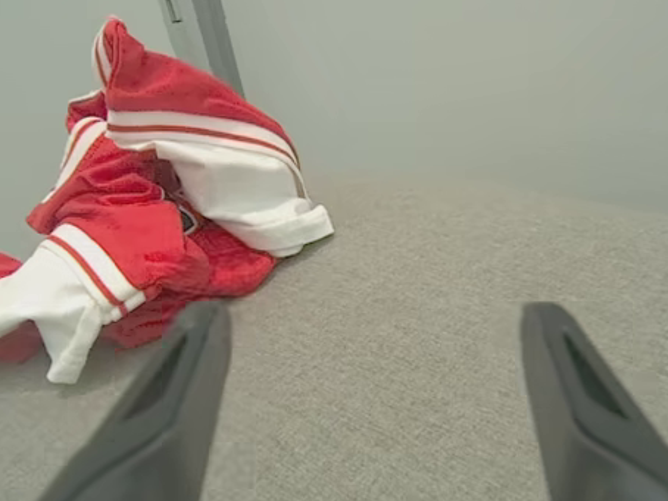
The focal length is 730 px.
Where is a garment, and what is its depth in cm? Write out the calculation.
Location: (143, 209)
Edges: (53, 382), (239, 96)
Size in the image = √((239 − 53)² + (382 − 96)²) = 341 px
Physical size ≈ 19.2 cm
Distance from the camera = focal length × physical size / size in the image = 730 × 19.2 / 341 = 41.1 cm
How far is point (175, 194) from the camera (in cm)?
42.7
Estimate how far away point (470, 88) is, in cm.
82.6
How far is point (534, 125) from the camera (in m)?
0.791
